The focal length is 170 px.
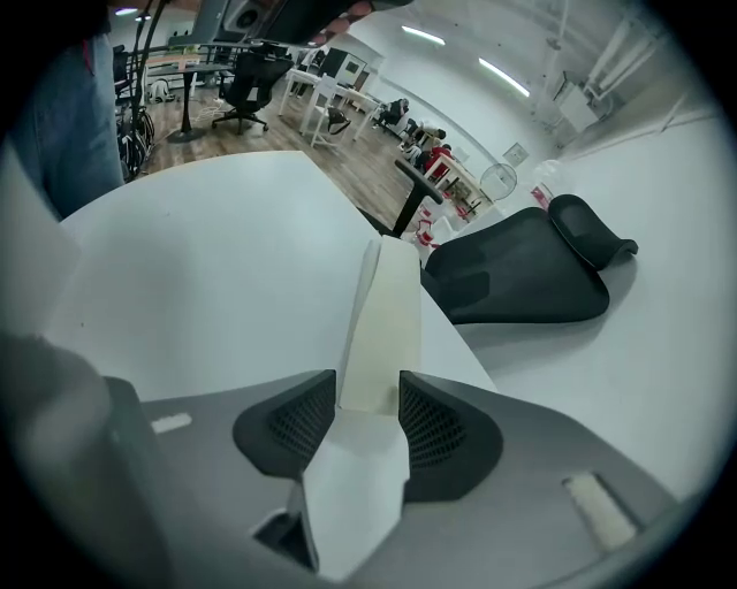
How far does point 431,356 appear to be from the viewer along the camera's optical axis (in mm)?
177

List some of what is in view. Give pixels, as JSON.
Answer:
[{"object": "glasses case", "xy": [386, 305]}]

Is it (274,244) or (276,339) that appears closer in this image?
(276,339)

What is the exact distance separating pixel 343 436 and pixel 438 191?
31.07 inches

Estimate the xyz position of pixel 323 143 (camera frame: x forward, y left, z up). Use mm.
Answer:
(1755, 557, 1798)

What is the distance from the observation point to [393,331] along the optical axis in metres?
0.13

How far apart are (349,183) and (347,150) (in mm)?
914

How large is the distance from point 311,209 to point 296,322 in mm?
127

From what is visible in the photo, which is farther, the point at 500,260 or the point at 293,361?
the point at 500,260

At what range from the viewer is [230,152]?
109.1 cm

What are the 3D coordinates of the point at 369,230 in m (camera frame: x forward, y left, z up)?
(0.209, -0.001, 0.071)

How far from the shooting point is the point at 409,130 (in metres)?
3.40

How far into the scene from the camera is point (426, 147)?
339.3 cm

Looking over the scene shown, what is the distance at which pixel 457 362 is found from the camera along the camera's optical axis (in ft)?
0.63

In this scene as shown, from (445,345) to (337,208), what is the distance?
0.21m

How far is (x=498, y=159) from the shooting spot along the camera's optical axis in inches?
122.32

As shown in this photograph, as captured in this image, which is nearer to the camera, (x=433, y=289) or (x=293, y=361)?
(x=293, y=361)

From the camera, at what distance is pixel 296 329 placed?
12.3cm
